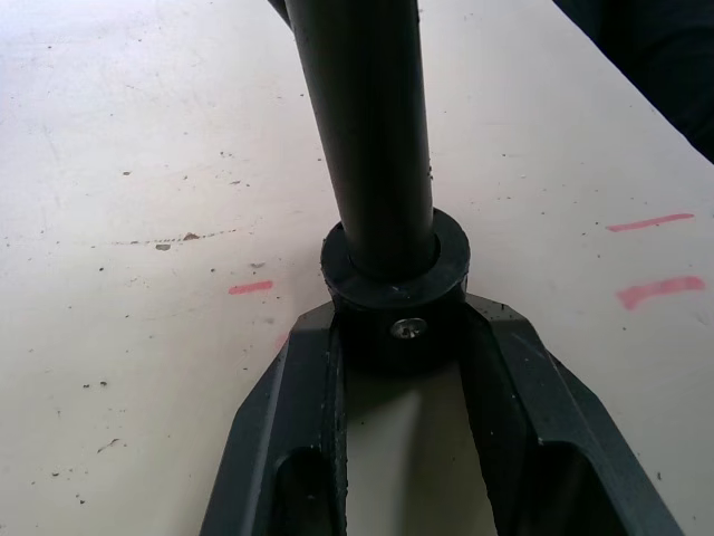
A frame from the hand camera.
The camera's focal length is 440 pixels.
Input: What is the distance between the camera and the surface at (630, 211) (cm)?
Output: 11.8 centimeters
Input: Which object, the surface at (584, 246) or the surface at (434, 434), has more distance to the camera?
Output: The surface at (584, 246)
Input: Please give distance of the surface at (7, 248) from the surface at (508, 176). (in cm)
Output: 14.6 centimeters
Input: the surface at (340, 482) or the surface at (7, 248) nearer to camera
Output: The surface at (340, 482)
Input: Compute the depth of the surface at (103, 166) in camera coordinates. (in cm)
Output: 14.4 centimeters
